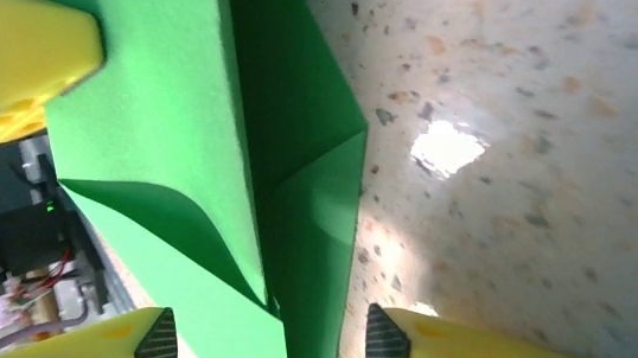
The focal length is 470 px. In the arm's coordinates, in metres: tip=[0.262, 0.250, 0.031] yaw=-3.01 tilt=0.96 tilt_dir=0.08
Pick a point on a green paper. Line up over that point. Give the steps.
Green paper: pixel (153, 138)
Spot straight below the gripper: (365, 280)
Offset right in the image ≈ -0.056 m
Offset up in the image ≈ 0.024 m
Image right, in the arm's axes = (cos(yaw), sin(yaw)) = (cos(-3.01), sin(-3.01)) = (-0.991, -0.131)
Image up, in the arm's axes = (-sin(yaw), cos(yaw)) = (0.131, -0.991)
Move = offset right · image right + offset up · image up = -0.056 · (-0.991, -0.131) + 0.024 · (0.131, -0.991) = (0.059, -0.016) m
Goal = tip + move = (0.262, 0.250) + (0.059, -0.016) = (0.321, 0.234) m
Length of the move = √(0.059² + (-0.016)²) = 0.061 m
Lined up before the move (within 0.02 m)? 0.061 ≥ 0.02, so no
